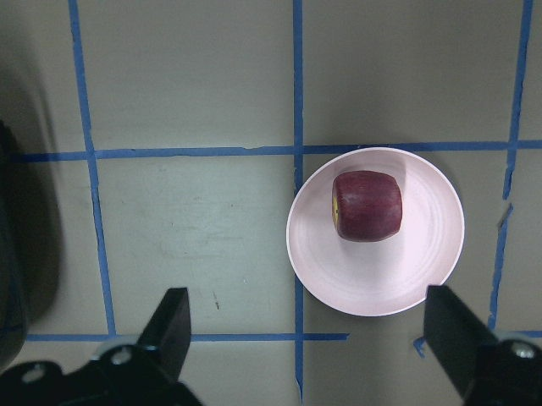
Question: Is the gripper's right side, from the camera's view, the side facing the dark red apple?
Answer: yes

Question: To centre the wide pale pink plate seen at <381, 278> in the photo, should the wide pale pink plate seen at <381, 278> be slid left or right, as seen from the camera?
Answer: left

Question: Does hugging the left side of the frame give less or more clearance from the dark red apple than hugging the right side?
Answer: more

